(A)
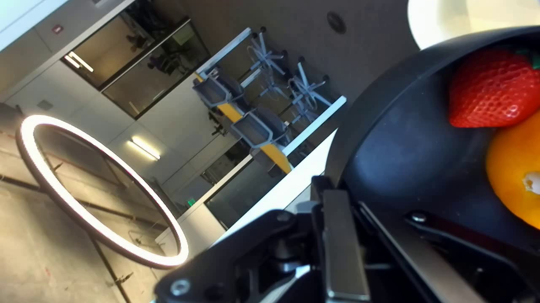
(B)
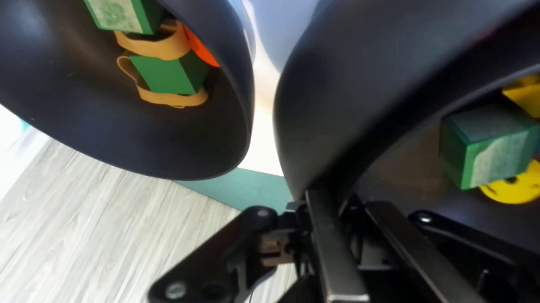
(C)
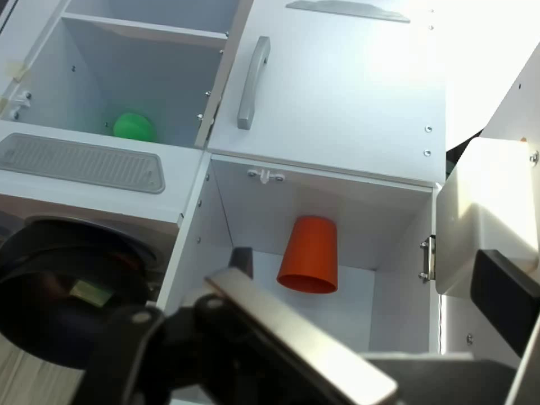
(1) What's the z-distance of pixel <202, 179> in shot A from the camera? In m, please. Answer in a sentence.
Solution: I'd say 7.17 m.
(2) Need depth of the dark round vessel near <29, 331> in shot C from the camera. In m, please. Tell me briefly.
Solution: Somewhere near 0.47 m.
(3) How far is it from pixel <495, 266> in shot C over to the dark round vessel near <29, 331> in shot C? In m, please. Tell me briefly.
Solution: ~0.50 m
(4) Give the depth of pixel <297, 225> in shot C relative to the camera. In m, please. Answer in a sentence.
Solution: The camera is 0.53 m from pixel <297, 225> in shot C.
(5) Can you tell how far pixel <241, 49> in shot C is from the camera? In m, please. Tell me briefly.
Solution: Maybe 0.50 m.
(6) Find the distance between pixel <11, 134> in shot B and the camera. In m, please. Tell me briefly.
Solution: Estimated at 0.25 m.
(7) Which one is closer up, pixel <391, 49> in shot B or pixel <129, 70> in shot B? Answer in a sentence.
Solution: Pixel <391, 49> in shot B is closer.
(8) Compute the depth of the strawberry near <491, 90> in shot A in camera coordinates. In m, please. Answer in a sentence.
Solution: The strawberry near <491, 90> in shot A sits about 0.17 m away.
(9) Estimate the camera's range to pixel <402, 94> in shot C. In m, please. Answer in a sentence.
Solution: The depth is 0.47 m.
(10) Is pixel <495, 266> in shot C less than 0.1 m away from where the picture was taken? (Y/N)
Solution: N
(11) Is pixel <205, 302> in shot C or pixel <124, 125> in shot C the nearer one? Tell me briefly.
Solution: Closer: pixel <205, 302> in shot C
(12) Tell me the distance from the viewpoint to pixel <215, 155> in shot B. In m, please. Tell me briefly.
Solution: Looks like 0.20 m.
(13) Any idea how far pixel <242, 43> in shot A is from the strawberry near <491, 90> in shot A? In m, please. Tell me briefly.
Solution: Around 4.47 m, point to point.
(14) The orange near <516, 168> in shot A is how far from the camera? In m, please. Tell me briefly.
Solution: Looks like 0.19 m.
